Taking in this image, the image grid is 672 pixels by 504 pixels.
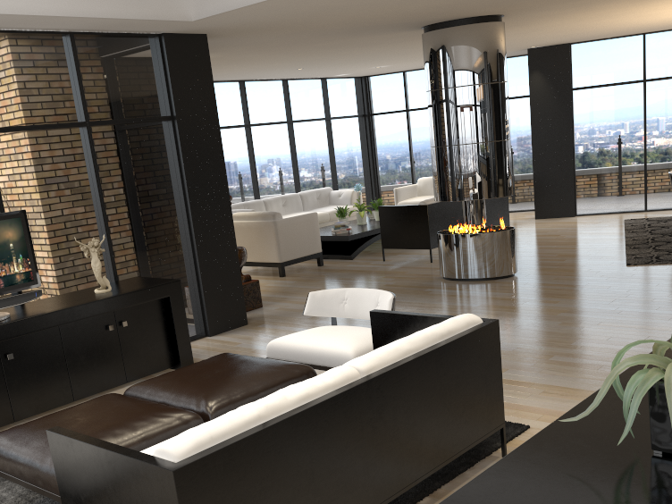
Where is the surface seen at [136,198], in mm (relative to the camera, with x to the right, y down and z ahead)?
(-1745, -457, 7018)

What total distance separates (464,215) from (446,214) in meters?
1.61

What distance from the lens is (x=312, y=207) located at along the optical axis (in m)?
13.8

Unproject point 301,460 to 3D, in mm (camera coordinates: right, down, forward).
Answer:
(-130, 782, 2900)

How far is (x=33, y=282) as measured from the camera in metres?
5.79

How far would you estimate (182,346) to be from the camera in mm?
6412

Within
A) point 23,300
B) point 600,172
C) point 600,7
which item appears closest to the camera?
point 23,300

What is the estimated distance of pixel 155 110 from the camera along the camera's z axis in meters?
7.18

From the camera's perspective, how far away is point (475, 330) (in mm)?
3787

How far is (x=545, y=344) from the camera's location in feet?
19.8

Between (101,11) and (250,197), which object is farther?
(250,197)

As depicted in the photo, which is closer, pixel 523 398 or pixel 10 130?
pixel 523 398

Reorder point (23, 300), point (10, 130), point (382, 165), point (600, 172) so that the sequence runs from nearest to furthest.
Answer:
point (23, 300) → point (10, 130) → point (600, 172) → point (382, 165)

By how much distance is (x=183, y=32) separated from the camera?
723 cm

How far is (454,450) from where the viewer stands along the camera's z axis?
3.67 metres

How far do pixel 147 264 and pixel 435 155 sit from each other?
3469 mm

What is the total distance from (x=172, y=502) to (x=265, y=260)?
319 inches

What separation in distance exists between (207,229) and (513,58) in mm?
8766

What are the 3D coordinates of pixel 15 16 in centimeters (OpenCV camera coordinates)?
(-219, -159, 564)

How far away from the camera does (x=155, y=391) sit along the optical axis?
4.38 m

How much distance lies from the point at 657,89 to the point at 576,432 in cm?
1220

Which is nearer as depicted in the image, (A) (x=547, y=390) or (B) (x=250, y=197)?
(A) (x=547, y=390)

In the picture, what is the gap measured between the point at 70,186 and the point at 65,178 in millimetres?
72
